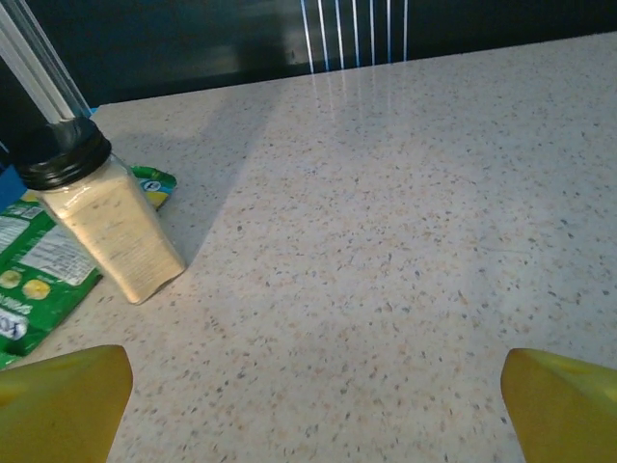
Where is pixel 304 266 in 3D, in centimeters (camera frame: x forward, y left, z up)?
(23.8, 0.3, -2.3)

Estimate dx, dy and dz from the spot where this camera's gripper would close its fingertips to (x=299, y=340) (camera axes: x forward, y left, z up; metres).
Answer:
(0.110, 0.006, -0.025)

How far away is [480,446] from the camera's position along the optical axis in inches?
6.12

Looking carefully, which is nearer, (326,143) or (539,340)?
(539,340)

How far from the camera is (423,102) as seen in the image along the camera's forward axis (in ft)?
1.164

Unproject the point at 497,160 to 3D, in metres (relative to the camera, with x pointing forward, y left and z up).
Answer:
(0.280, -0.142, 0.053)

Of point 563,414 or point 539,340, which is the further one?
point 539,340

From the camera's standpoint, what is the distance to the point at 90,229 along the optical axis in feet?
0.622

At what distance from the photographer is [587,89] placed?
1.077ft

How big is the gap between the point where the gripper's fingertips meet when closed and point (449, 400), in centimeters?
10.8

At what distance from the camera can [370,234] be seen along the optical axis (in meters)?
0.248

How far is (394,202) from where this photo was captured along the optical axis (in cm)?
26.6

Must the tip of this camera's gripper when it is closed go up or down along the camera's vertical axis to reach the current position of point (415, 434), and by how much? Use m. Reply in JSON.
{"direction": "down", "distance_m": 0.054}

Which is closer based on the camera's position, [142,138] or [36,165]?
[36,165]

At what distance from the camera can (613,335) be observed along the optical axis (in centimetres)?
17.8

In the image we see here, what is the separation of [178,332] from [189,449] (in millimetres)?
65

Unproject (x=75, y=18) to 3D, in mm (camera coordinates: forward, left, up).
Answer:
(424, 266, 242)

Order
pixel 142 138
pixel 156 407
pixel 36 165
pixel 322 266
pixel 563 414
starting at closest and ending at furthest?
pixel 563 414 → pixel 36 165 → pixel 156 407 → pixel 322 266 → pixel 142 138

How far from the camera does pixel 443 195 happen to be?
26.3 cm

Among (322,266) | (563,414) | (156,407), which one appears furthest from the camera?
(322,266)

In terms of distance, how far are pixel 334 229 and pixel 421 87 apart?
0.689 feet

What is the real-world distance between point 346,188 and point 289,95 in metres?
0.176

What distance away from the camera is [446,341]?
189 mm

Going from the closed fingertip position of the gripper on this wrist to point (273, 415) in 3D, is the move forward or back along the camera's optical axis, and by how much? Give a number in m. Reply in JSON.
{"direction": "forward", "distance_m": 0.084}

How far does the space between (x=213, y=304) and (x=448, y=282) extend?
0.139 m

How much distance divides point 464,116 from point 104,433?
1.111 feet

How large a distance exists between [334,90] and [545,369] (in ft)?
1.219
